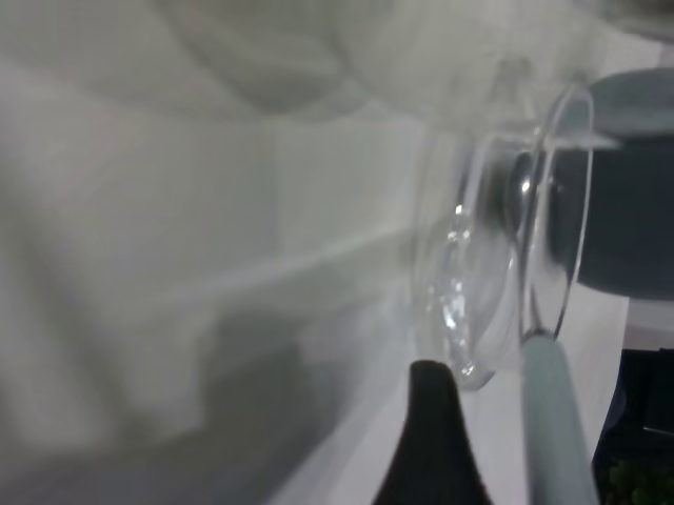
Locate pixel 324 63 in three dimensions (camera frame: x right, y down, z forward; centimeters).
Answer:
(-0.4, -3.6, 11.8)

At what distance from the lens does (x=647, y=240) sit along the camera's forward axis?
0.877 feet

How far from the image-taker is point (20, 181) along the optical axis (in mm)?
68

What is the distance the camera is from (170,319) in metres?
0.09

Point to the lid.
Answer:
(463, 315)

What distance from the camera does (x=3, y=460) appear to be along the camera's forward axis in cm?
7.1

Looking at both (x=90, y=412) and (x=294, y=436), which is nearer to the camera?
(x=90, y=412)

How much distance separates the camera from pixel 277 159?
0.11 meters

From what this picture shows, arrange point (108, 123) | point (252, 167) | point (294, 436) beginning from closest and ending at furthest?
1. point (108, 123)
2. point (252, 167)
3. point (294, 436)

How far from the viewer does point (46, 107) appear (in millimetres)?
70

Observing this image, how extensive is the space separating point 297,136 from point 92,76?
0.04 m

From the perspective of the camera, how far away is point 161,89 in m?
0.08

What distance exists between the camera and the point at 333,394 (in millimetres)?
138

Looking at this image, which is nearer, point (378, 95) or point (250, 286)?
point (250, 286)

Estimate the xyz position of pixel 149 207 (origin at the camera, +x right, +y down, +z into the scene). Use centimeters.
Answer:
(-2.5, -0.7, 8.4)

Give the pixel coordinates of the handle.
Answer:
(552, 421)

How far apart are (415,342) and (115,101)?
0.373 ft

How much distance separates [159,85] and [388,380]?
10.1 cm
